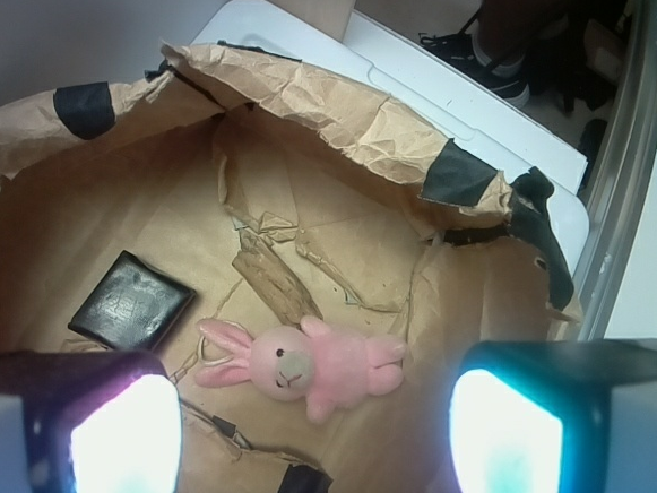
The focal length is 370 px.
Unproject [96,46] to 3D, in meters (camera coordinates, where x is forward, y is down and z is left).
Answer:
(0.172, -0.100, 0.116)

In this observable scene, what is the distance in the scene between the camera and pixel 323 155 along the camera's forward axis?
0.745 ft

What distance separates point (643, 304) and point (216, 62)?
29.9 centimetres

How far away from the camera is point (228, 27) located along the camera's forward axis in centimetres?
23.4

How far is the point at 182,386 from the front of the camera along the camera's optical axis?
0.20 meters

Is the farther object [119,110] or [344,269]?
[344,269]

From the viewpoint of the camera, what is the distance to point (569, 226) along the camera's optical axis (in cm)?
25.4

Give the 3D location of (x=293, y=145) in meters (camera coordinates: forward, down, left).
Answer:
(0.226, -0.062, 0.021)

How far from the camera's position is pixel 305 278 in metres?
0.22

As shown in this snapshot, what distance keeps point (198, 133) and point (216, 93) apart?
81 mm

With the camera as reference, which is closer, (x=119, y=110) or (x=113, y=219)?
(x=119, y=110)

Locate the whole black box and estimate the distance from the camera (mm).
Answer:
[135,299], 181 mm

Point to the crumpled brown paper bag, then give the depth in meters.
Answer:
(335, 121), 0.130 meters

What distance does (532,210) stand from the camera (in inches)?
4.89

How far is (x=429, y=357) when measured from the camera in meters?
0.21

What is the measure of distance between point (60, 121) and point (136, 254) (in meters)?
0.09

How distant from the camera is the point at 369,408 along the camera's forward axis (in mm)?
207

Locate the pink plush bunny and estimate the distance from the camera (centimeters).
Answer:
[307, 364], 18.4 centimeters

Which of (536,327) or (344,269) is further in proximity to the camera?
(344,269)
